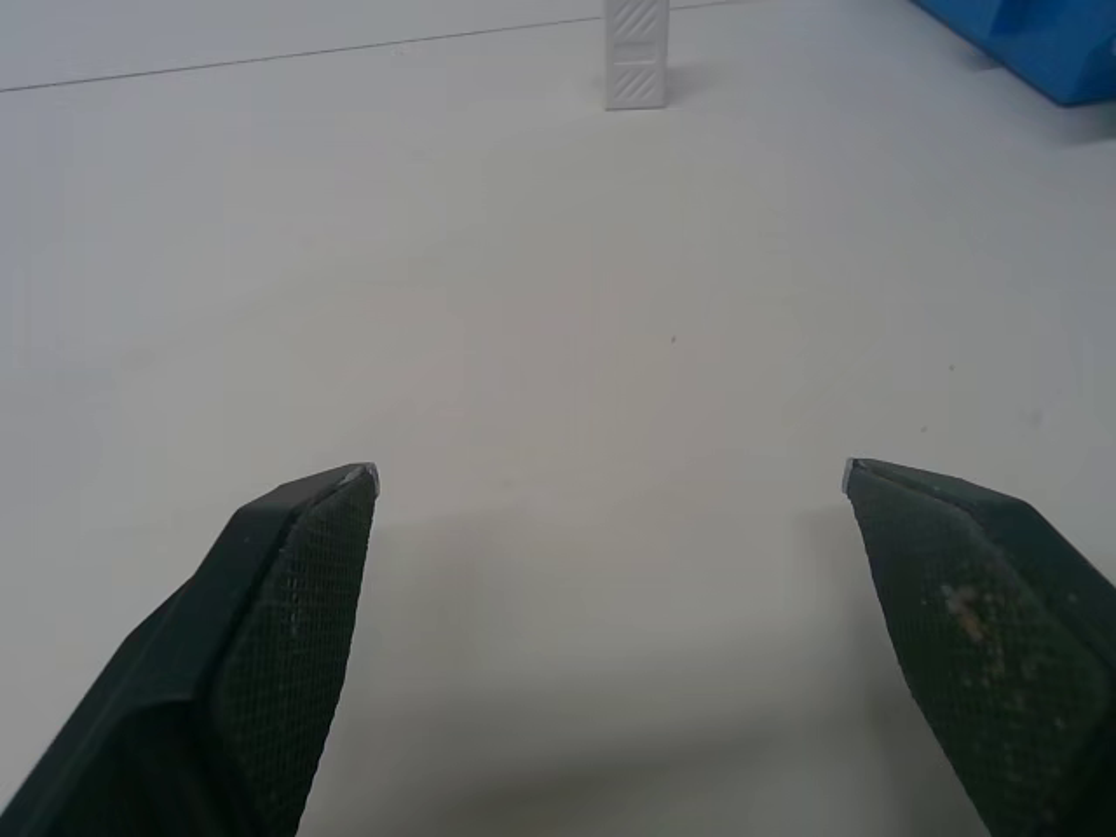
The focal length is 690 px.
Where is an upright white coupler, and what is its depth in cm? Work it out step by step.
Location: (632, 53)
Endpoints: (605, 55), (666, 55)
Size in pixels = 666 − 605 = 61 px
True size ≈ 1.9 cm
Distance from the camera = focal length × true size / size in pixels = 690 × 1.9 / 61 = 21.5 cm
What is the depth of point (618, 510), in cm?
12.1
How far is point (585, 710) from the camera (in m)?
0.098
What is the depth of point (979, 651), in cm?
6.8
